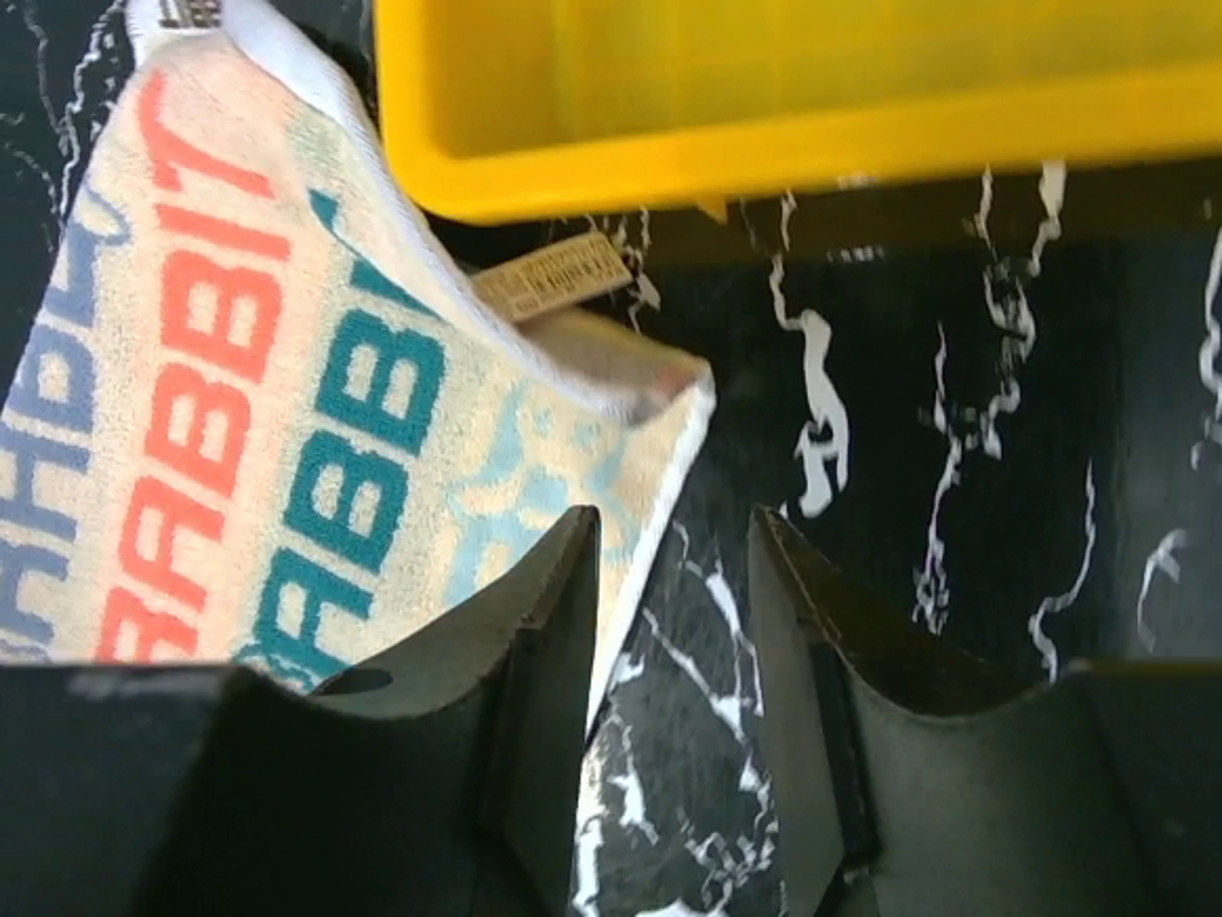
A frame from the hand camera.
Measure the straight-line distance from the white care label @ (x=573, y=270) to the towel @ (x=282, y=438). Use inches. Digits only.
4.8
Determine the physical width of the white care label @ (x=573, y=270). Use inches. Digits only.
0.6
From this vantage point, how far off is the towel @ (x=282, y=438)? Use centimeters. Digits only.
26.1
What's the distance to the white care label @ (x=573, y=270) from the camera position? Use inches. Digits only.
8.2
